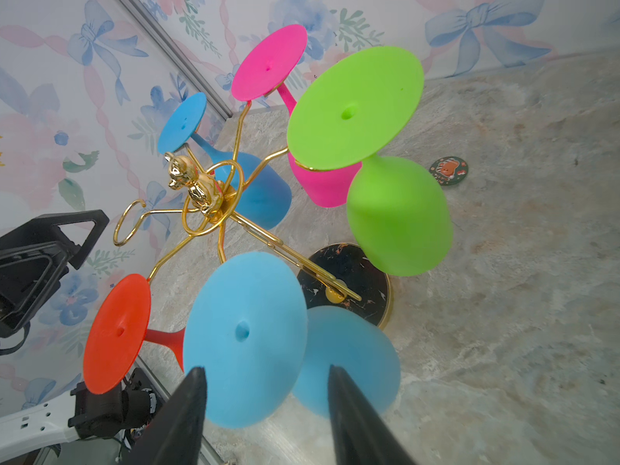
I wonder if the spot at pixel (x=80, y=294) is further away from the camera than the rack located at (x=192, y=186).
=> Yes
How far away from the viewer does the spot at pixel (x=75, y=154) sit?
=> 54.6cm
need distance the rack located at (x=192, y=186) to the spot at pixel (x=119, y=168)
=> 62.6cm
Of the spot at pixel (x=507, y=227) and the spot at pixel (x=331, y=126), which has the smaller depth?
=> The spot at pixel (x=331, y=126)
